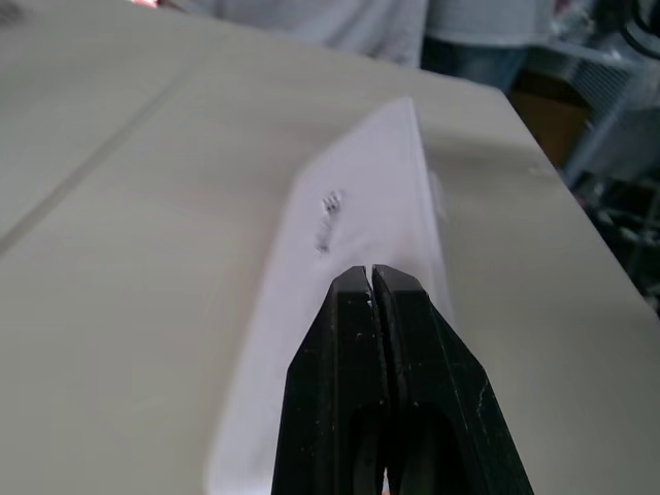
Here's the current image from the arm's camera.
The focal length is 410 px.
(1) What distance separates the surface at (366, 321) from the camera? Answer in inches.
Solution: 2.7 in.
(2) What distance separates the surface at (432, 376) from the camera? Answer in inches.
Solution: 2.4 in.
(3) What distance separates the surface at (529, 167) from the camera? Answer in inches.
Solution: 16.1 in.
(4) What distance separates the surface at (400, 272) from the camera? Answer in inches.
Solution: 3.3 in.
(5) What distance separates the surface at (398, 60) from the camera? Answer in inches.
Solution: 32.9 in.
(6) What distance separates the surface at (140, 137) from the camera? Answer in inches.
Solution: 11.5 in.
